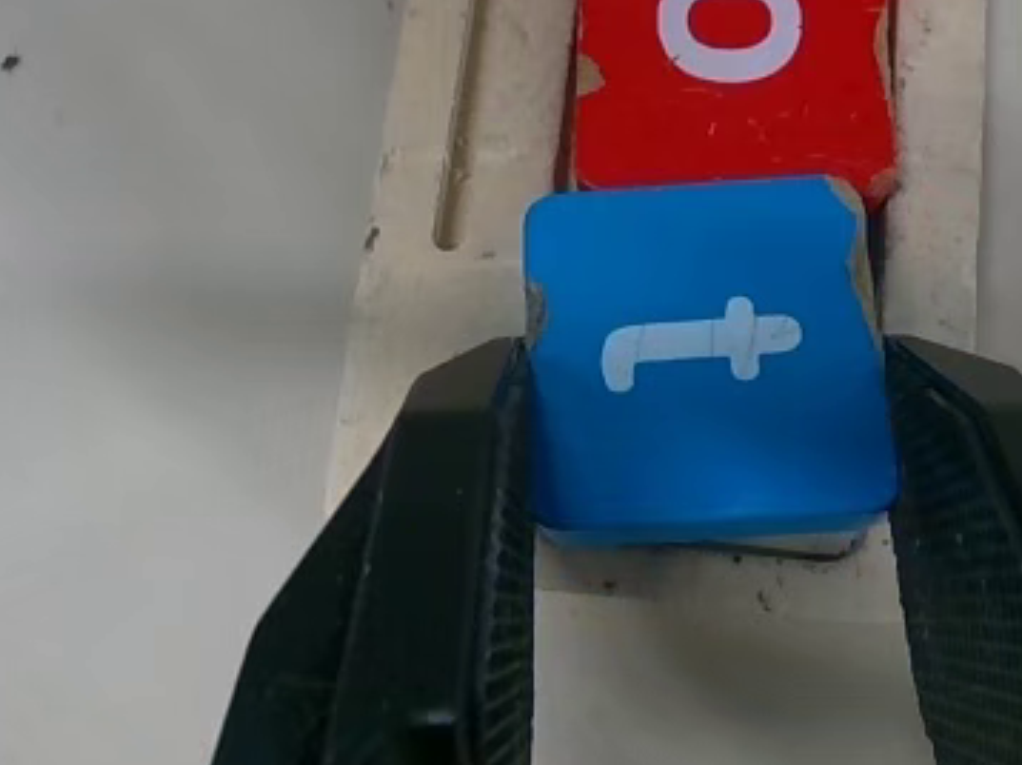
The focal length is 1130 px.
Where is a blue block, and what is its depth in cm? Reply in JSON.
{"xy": [703, 323], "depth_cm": 9.2}
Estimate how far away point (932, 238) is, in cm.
11.3
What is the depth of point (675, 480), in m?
0.088
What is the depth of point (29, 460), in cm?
11.5
